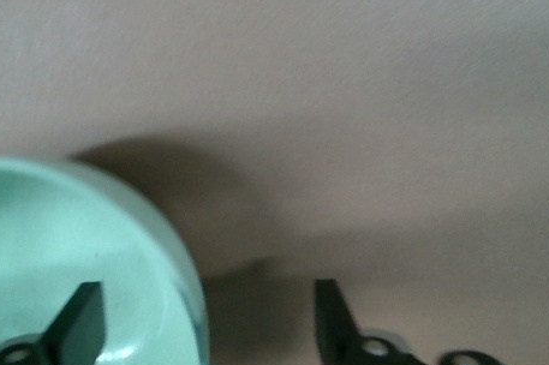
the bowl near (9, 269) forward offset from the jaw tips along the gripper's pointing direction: 3.4cm
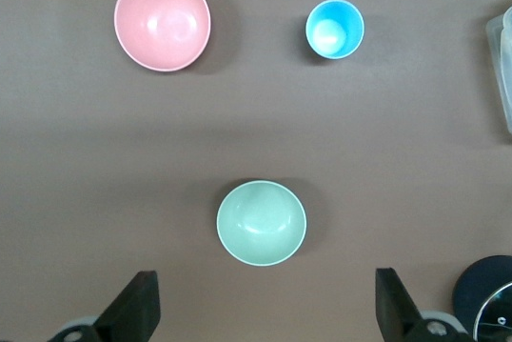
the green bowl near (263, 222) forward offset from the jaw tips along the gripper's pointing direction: 42.5cm
